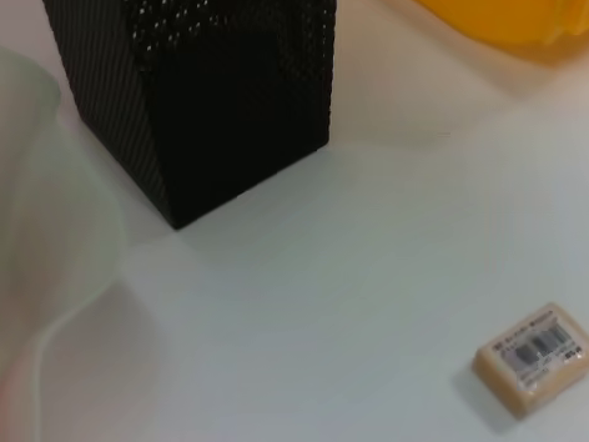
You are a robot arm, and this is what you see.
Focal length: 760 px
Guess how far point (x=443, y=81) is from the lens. I'd say 328 millimeters.
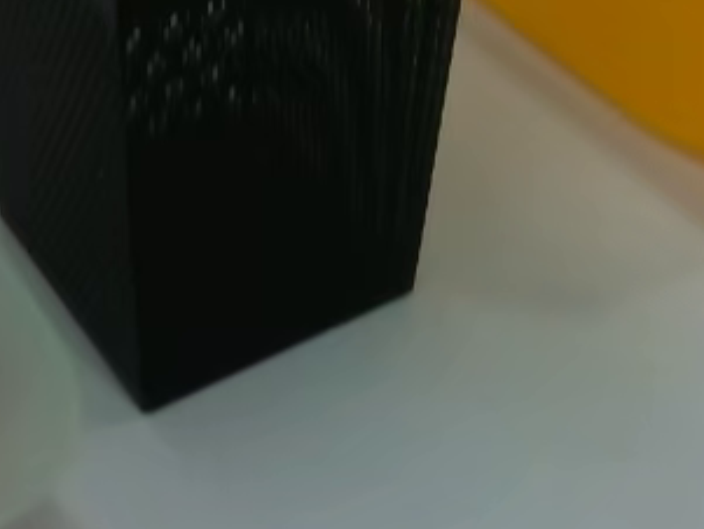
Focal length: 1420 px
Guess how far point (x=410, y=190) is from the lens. I'd say 307 millimeters.
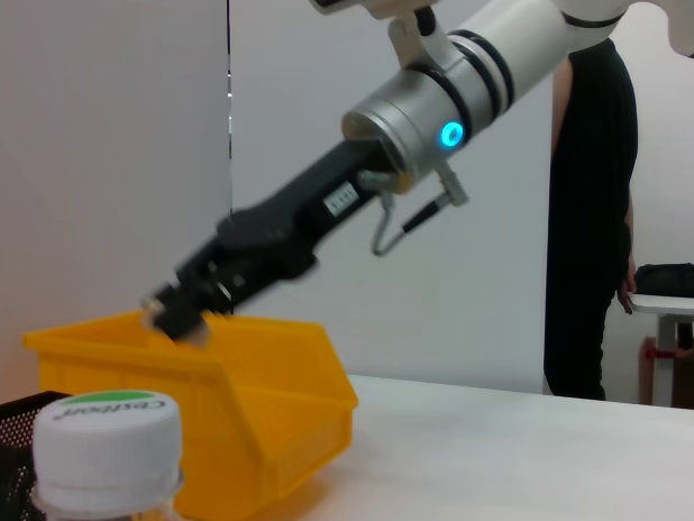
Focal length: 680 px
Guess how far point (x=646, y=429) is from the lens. I'd say 687 millimeters.
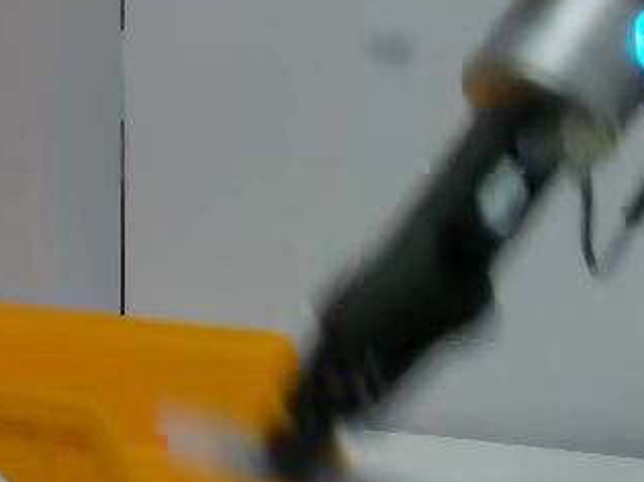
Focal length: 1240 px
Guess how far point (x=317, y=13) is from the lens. I'd say 861 millimeters.
